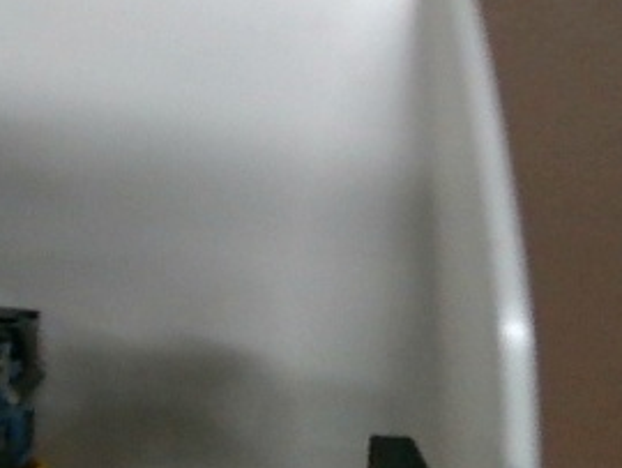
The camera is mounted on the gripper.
Prompt: How much distance separates the camera from the surface at <289, 114>? Report lengths in cm.
Response: About 20.6 centimeters.

Prompt: How much distance separates the camera from the surface at <217, 457>? Report lengths in cm.
Response: About 22.3 centimeters.

Prompt: How much distance separates the camera from the surface at <620, 340>? Report lengths in cm.
Response: About 44.7 centimeters.

Prompt: How much distance separates the camera from the surface at <137, 107>? Report lengths in cm.
Response: About 20.4 centimeters.

